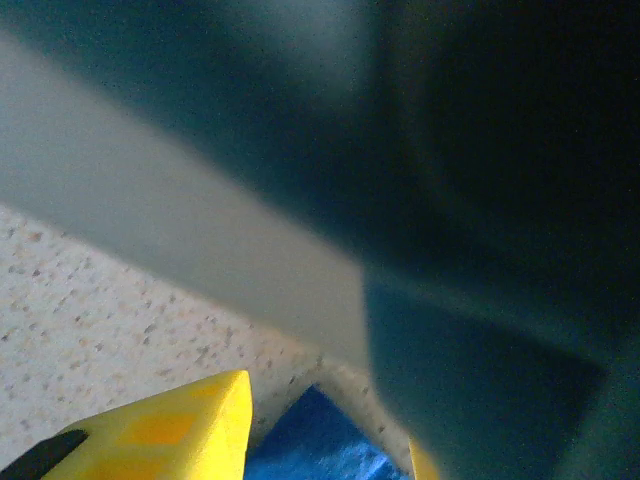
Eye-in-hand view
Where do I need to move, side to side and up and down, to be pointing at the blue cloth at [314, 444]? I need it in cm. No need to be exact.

left: 0 centimetres / down: 4 centimetres

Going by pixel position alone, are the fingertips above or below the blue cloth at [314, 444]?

above

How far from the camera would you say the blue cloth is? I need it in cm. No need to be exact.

13 centimetres

